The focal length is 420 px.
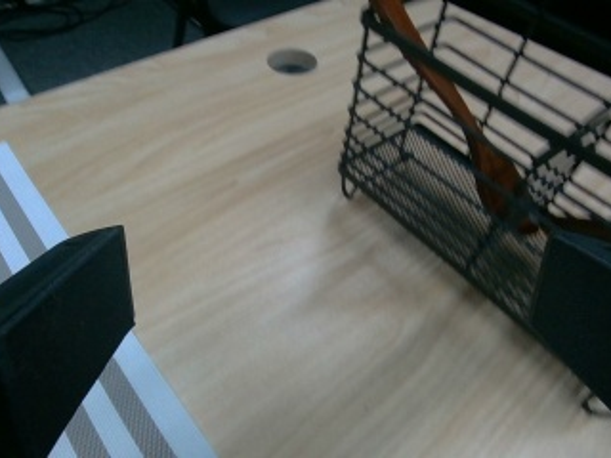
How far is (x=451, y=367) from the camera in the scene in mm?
227

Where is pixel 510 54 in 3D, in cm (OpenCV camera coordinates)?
(22.0, -18.7, 44.9)

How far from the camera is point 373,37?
17.81 inches

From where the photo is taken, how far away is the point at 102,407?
0.652 feet

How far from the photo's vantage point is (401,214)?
0.939ft

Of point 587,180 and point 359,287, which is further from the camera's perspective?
point 587,180

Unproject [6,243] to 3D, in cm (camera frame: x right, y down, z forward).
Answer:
(-18.9, 0.9, 25.4)

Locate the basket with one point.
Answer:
(501, 144)

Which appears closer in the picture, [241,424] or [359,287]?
[241,424]

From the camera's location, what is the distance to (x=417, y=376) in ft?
0.729

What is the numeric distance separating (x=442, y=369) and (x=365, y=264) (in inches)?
2.97

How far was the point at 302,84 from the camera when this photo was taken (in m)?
0.385

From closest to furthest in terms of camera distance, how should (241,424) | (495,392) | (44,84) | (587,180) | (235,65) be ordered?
(241,424), (495,392), (587,180), (235,65), (44,84)

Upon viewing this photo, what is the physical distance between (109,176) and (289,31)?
26.3 centimetres

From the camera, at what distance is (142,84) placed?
0.371 meters

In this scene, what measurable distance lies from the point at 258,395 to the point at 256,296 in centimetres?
5.7

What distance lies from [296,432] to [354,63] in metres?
0.344

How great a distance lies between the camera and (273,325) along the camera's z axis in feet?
0.769
